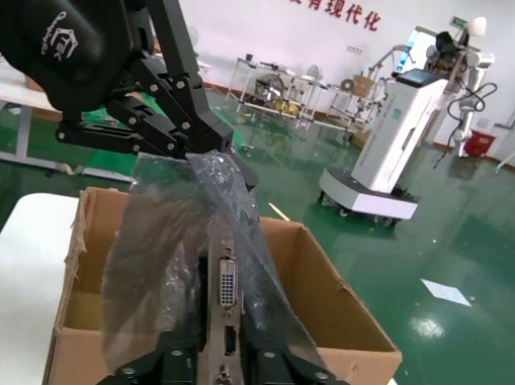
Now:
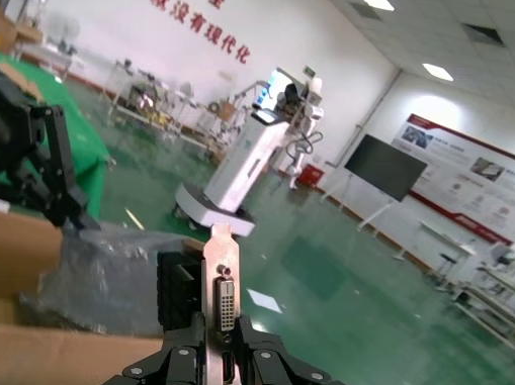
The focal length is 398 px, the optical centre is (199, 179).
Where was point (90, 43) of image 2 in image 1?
[210, 47]
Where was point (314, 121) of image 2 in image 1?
[482, 71]
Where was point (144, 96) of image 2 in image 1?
[270, 88]
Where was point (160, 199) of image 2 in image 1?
[302, 190]
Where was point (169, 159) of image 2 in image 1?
[306, 147]
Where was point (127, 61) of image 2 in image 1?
[249, 55]
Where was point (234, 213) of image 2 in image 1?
[390, 194]
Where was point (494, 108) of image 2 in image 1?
out of view
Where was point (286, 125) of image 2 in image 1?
[444, 83]
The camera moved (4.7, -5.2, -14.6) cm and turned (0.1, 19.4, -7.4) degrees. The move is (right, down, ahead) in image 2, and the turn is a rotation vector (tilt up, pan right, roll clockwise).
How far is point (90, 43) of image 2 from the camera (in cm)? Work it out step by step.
In image 1: (210, 47)
Lens distortion: small
Without the rotation = (210, 47) rotated by (-0.1, -19.4, 7.4) degrees = (90, 36)
Parallax in y = 36 - 43 = -7 px, too small to triangulate
Estimated depth: about 588.2 cm
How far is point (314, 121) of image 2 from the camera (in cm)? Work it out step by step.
In image 1: (482, 71)
Lens distortion: small
Without the rotation = (482, 71) rotated by (-0.1, -19.4, 7.4) degrees = (323, 112)
Parallax in x = 323 - 314 = 9 px, too small to triangulate
Estimated depth: about 330.4 cm
